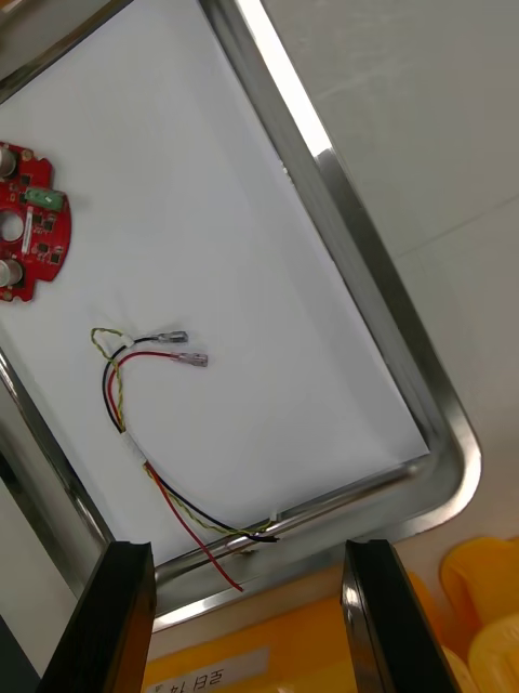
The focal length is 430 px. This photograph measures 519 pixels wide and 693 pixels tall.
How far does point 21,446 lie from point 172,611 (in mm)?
138

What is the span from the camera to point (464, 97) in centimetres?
22.0

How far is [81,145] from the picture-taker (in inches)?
9.64

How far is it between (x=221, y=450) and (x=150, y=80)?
218 mm

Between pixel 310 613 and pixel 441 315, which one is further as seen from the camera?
pixel 310 613

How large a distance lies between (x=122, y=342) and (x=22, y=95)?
0.503 ft

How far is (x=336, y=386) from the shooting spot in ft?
0.82

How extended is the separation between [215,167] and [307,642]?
0.904 feet

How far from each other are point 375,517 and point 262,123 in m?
0.23

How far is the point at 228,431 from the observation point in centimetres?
26.4

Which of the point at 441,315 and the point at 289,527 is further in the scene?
the point at 289,527

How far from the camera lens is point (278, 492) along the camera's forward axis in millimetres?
267

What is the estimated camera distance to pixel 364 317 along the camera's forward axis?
242mm

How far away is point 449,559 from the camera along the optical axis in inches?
10.23

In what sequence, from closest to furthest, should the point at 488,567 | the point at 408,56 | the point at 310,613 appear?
1. the point at 408,56
2. the point at 488,567
3. the point at 310,613

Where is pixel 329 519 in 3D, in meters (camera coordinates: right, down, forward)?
(0.048, 0.104, 0.256)

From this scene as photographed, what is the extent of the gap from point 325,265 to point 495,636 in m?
0.20

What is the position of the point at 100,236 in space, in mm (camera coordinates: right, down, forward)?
(-90, -65, 253)

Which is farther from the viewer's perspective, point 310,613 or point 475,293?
point 310,613

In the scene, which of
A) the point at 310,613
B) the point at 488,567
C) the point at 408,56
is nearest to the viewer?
the point at 408,56

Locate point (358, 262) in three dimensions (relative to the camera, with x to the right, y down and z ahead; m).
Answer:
(0.055, -0.043, 0.218)

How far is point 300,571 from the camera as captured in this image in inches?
9.56

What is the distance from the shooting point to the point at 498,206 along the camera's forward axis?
227mm
